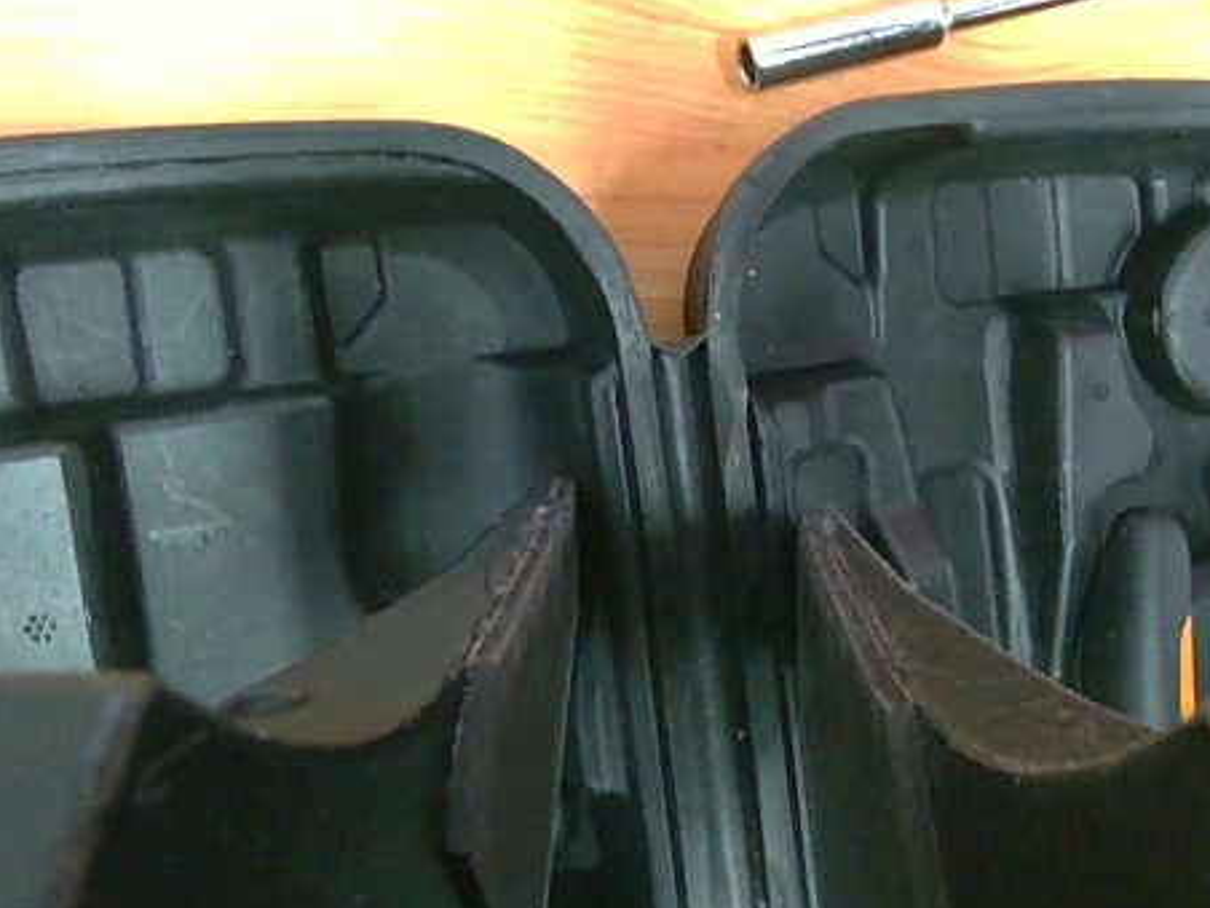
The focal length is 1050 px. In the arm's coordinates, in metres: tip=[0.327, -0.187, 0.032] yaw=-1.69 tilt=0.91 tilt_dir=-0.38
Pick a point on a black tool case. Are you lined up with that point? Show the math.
Black tool case: at (994, 312)
Going straight down, the gripper lands at: (688, 519)
Offset right in the image ≈ 0.059 m
Offset up in the image ≈ 0.033 m
Image right, in the arm's axes = (cos(yaw), sin(yaw)) = (cos(-1.69), sin(-1.69)) = (-0.119, -0.993)
Image up, in the arm's axes = (-sin(yaw), cos(yaw)) = (0.993, -0.119)
Move = offset right × image right + offset up × image up = 0.059 × (-0.119, -0.993) + 0.033 × (0.993, -0.119) = (0.026, -0.063) m
Goal = tip + move = (0.327, -0.187) + (0.026, -0.063) = (0.353, -0.250) m
Length of the move = √(0.026² + (-0.063)²) = 0.068 m
Lined up (within 0.02 m)? 0.068 ≥ 0.02, so no
